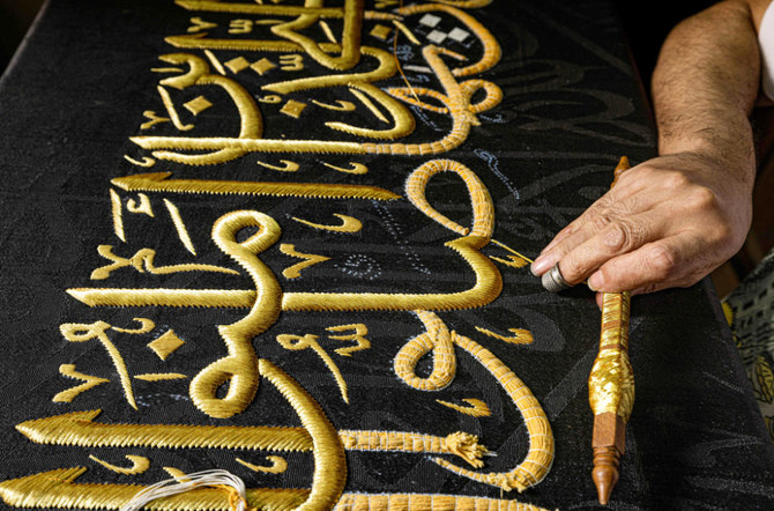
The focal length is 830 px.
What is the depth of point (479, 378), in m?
0.546
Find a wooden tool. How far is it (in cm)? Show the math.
Position in the image: (612, 385)
Opposite edges: (605, 503), (623, 160)
Size in pixels = sqrt((623 - 605)**2 + (503 - 160)**2) = 343 px
True size ~ 21.0 cm
Depth = focal length * true size / size in pixels = 830 * 21.0 / 343 = 50.8 cm
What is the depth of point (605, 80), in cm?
74.6
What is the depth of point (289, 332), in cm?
56.4
